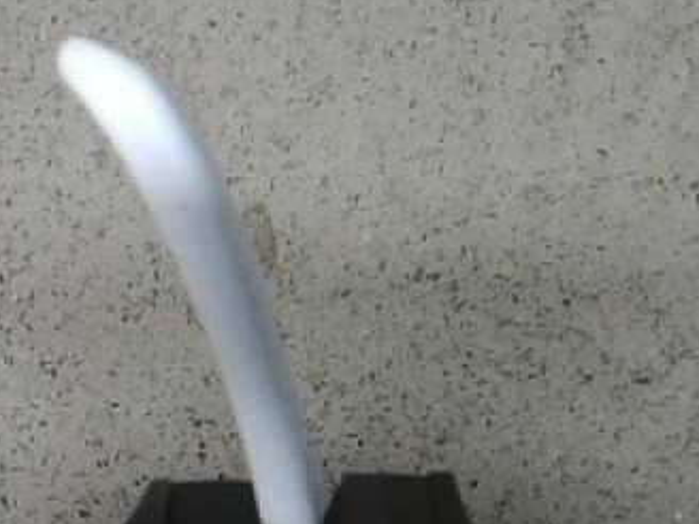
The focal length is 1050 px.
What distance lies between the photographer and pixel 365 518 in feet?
0.32

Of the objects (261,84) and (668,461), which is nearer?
(668,461)

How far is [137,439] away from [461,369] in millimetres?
97

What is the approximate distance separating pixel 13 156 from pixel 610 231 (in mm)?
188

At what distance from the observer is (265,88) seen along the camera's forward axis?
13.07 inches

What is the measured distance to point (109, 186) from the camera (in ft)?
1.08

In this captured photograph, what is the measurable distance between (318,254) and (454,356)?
1.99 inches

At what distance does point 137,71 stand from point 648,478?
186 mm

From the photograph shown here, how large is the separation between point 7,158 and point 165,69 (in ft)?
0.19

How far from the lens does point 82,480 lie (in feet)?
1.00

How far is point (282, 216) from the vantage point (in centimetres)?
31.8

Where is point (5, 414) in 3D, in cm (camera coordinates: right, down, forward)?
(-10.4, 4.6, 31.4)

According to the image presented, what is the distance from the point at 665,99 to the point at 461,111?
0.192 ft

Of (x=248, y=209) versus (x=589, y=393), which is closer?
(x=589, y=393)

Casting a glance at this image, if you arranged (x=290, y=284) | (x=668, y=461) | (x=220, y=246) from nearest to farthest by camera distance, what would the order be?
1. (x=220, y=246)
2. (x=668, y=461)
3. (x=290, y=284)

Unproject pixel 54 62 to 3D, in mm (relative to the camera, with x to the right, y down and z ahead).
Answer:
(-98, -66, 347)

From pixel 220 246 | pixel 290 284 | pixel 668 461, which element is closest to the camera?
pixel 220 246

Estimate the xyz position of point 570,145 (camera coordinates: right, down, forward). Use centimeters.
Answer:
(6.4, -3.4, 31.3)

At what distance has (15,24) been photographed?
0.35 m

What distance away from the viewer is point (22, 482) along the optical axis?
0.31m

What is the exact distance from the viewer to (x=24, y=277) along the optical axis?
0.33m

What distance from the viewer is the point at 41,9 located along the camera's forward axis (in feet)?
1.16

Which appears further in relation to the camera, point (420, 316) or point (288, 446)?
point (420, 316)
